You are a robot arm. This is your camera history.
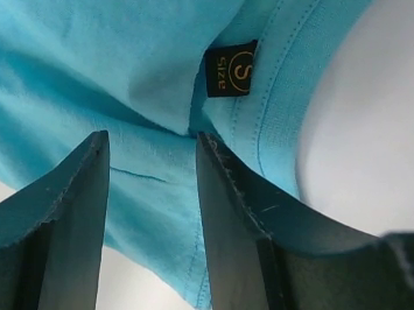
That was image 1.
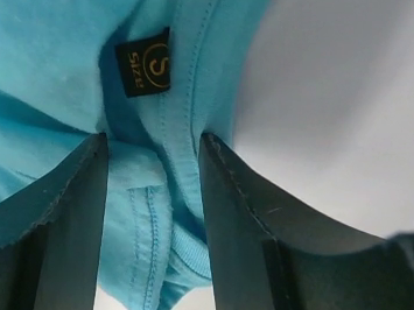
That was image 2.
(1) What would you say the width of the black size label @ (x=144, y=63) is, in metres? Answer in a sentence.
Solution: Width-wise, the black size label @ (x=144, y=63) comes in at 0.015 meters.
